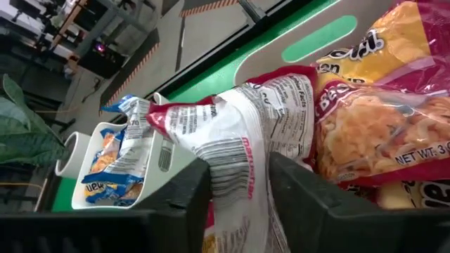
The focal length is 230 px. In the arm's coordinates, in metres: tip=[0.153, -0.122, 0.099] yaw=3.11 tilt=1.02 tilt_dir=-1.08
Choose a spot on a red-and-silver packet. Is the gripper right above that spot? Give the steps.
Red-and-silver packet: pixel (235, 140)
Where the gripper would land: (245, 163)
Error right in the picture ≈ 0.006 m, ignoring height (the point only appears left of the landing spot because of the viewpoint)
Error up in the picture ≈ 0.005 m
Picture right, in the arm's axes = (cos(yaw), sin(yaw)) = (cos(3.11), sin(3.11)) = (-1.000, 0.032)
Picture up, in the arm's axes = (-sin(yaw), cos(yaw)) = (-0.032, -1.000)
Move = error right × picture right + error up × picture up = 0.006 × (-1.000, 0.032) + 0.005 × (-0.032, -1.000) = (-0.006, -0.005) m
Target = tip + move = (0.153, -0.122) + (-0.006, -0.005) = (0.147, -0.127) m
Distance to move = √((-0.006)² + (-0.005)²) = 0.008 m
Lined up (within 0.02 m)? 0.008 < 0.02, so yes
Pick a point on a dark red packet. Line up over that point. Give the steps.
Dark red packet: pixel (394, 133)
Where the gripper would land: (245, 163)
Error right in the picture ≈ 0.061 m
Error up in the picture ≈ 0.008 m
Picture right, in the arm's axes = (cos(yaw), sin(yaw)) = (cos(3.11), sin(3.11)) = (-1.000, 0.032)
Picture up, in the arm's axes = (-sin(yaw), cos(yaw)) = (-0.032, -1.000)
Move = error right × picture right + error up × picture up = 0.061 × (-1.000, 0.032) + 0.008 × (-0.032, -1.000) = (-0.061, -0.006) m
Target = tip + move = (0.153, -0.122) + (-0.061, -0.006) = (0.092, -0.128) m
Distance to move = √((-0.061)² + (-0.006)²) = 0.061 m
Lined up already (within 0.02 m)? 0.061 ≥ 0.02, so no
